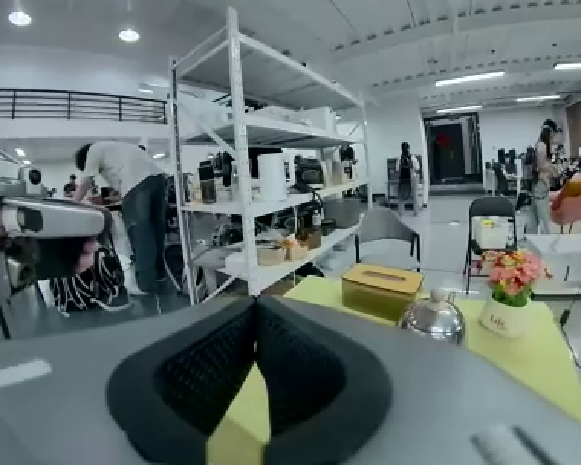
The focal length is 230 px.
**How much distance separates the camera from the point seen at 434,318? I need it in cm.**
Roughly 35 cm.

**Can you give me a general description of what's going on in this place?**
This is a large, bright indoor workspace with tall white metal shelving full of assorted items, a few chairs and several people in the background. In front is a yellow tabletop holding a tissue box, a shiny domed metal object and a white pot of pink and red flowers. On the left, a person in a light top and dark trousers is bending over.

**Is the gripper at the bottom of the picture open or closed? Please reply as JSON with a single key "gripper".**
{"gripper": "open"}

